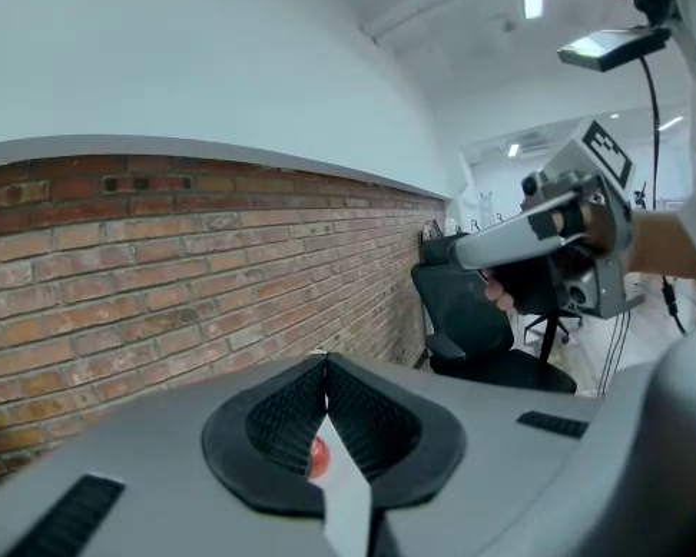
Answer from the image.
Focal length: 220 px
**Question:** please estimate depth for the surface at 394,301
I need it in feet.
**Answer:** 4.4 feet

**Question:** Which one is deeper in the image, the surface at 314,120 or the surface at 403,312?
**Answer:** the surface at 403,312

**Question:** how far apart the surface at 403,312 and the surface at 314,120
I need it in feet.
**Answer:** 4.0 feet

**Question:** Compute the depth of the surface at 447,350 in camera coordinates. I need it in feet.
**Answer:** 2.3 feet

